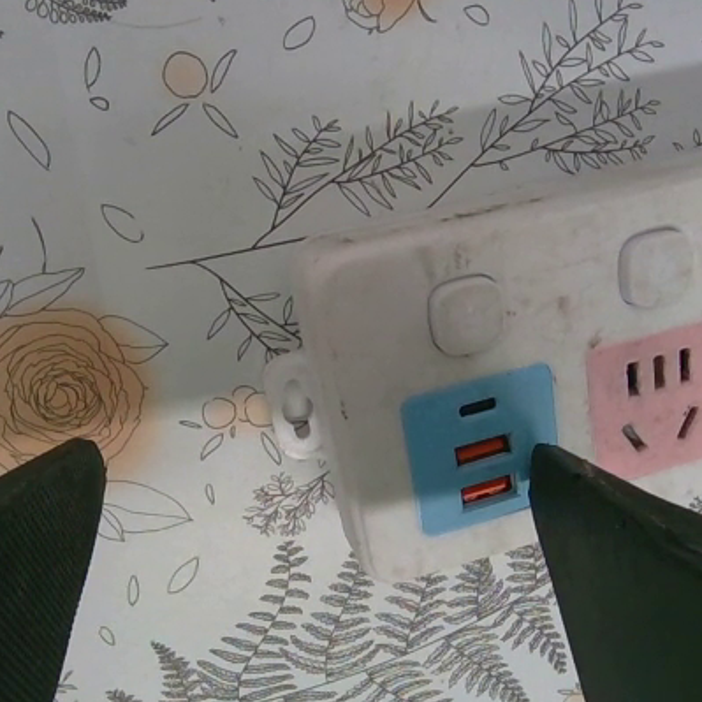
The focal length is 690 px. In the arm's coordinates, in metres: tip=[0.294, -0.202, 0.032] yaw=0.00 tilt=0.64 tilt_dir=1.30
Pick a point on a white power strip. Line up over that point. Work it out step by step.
White power strip: pixel (690, 257)
Where the gripper would land: (295, 421)
Offset right in the image ≈ 0.080 m
Offset up in the image ≈ 0.042 m
Image right, in the arm's axes = (cos(yaw), sin(yaw)) = (cos(0.00), sin(0.00)) = (1.000, 0.000)
Image up, in the arm's axes = (-sin(yaw), cos(yaw)) = (0.000, 1.000)
Move = offset right * image right + offset up * image up = 0.080 * (1.000, 0.000) + 0.042 * (0.000, 1.000) = (0.080, 0.042) m
Target = tip + move = (0.294, -0.202) + (0.080, 0.042) = (0.374, -0.160) m
Length of the move = sqrt(0.080^2 + 0.042^2) = 0.090 m
Lined up to begin with (within 0.02 m)? 0.090 >= 0.02, so no
